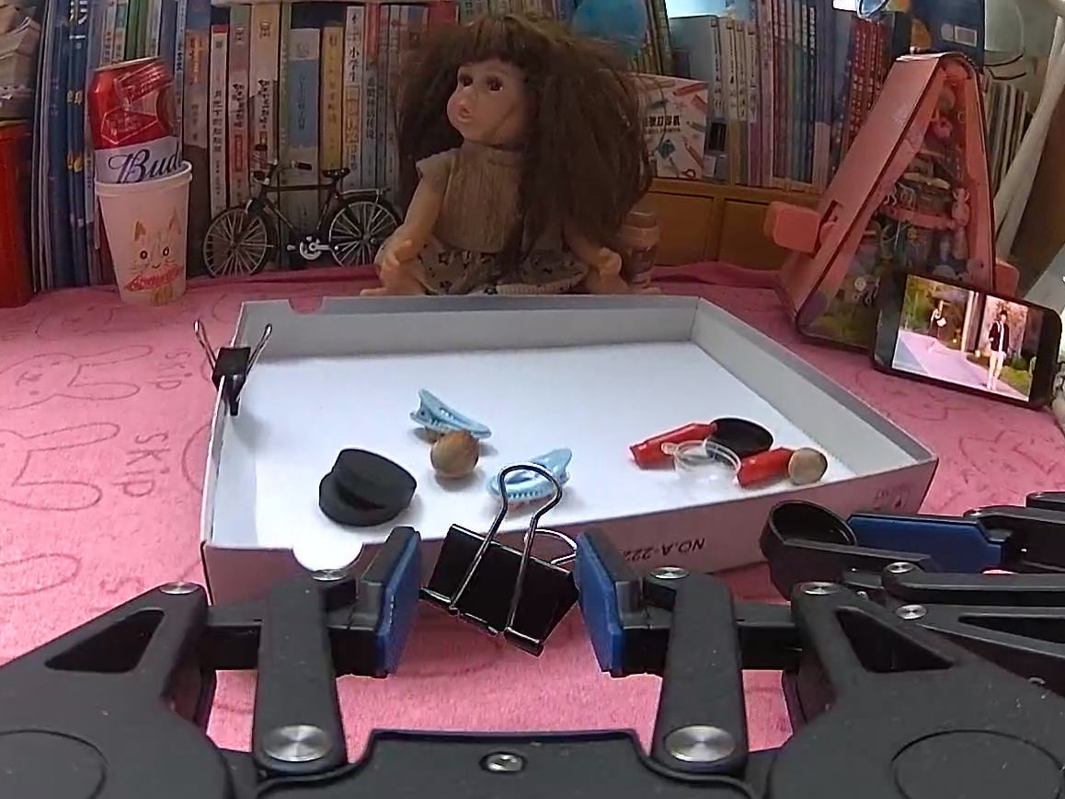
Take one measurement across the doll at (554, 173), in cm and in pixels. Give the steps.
Actual size ~ 20.0 cm
Edge pixels: (398, 147), (647, 189)
Size in pixels = sqrt((647 - 398)**2 + (189 - 147)**2) = 253 px
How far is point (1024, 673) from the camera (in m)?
0.090
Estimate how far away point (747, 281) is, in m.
0.629
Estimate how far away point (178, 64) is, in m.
0.473
